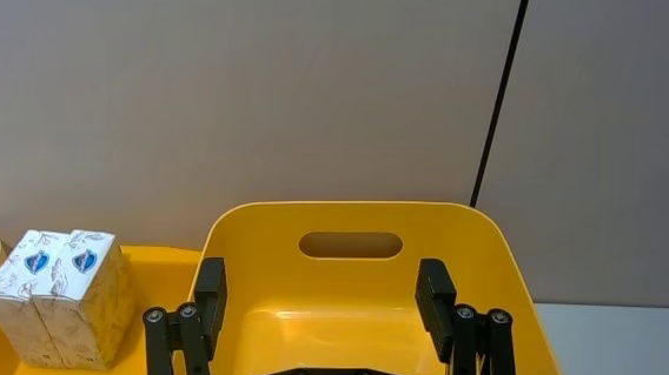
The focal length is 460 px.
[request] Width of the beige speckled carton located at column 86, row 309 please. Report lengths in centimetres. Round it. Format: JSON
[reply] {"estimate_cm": 7}
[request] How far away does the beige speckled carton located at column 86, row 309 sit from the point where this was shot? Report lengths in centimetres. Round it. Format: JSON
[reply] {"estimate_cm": 31}
